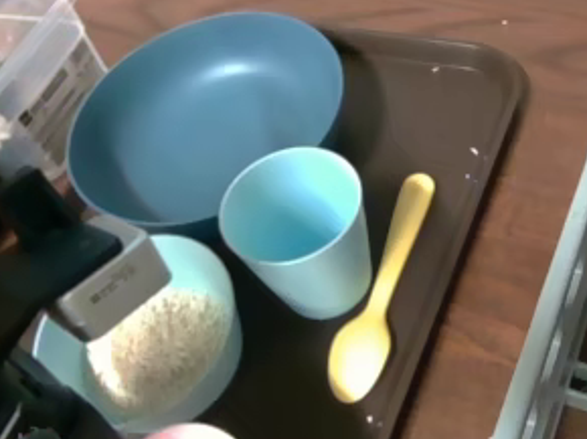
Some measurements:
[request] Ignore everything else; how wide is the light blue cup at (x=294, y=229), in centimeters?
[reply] 10 cm.
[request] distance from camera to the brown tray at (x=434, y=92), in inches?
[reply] 19 in.
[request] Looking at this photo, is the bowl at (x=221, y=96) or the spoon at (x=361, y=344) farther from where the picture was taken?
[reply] The bowl.
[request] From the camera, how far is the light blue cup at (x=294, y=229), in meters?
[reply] 0.39 m.
